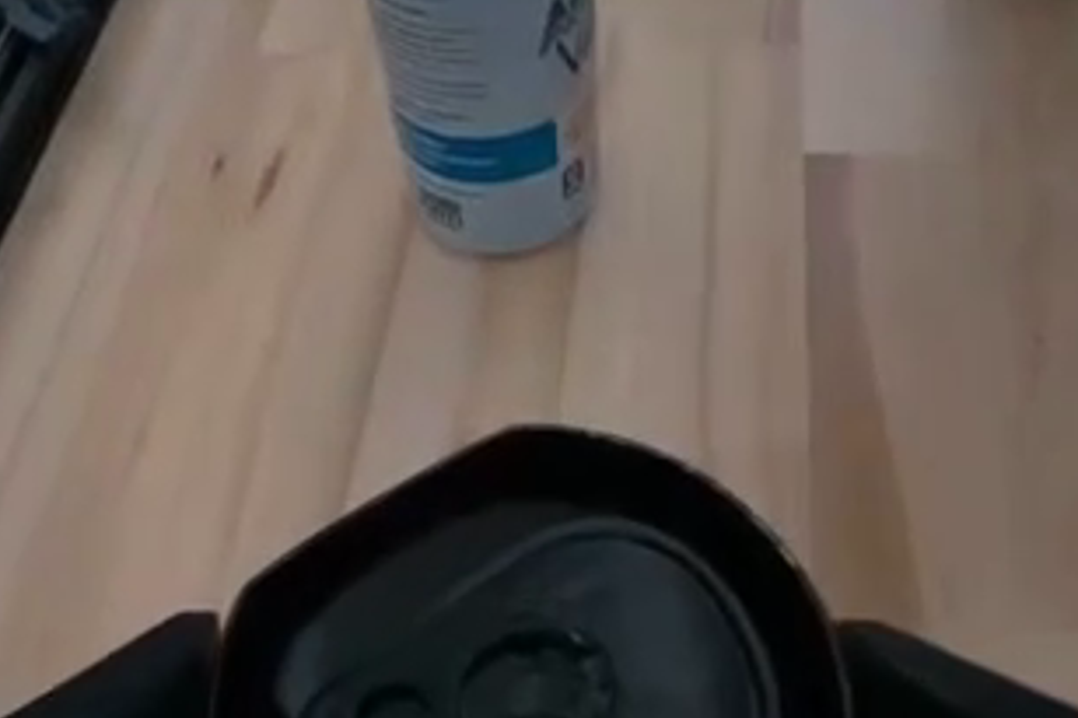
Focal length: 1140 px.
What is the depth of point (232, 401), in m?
0.317
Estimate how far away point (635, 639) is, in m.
0.093
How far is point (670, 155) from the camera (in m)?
0.348
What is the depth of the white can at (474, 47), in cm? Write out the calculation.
Actual size ≈ 5.3 cm
Opposite edges: (381, 50), (594, 44)
Size in pixels = √((594 - 381)² + (50 - 44)²) = 213 px
Depth = focal length · actual size / size in pixels = 1140 · 5.3 / 213 = 28.4 cm
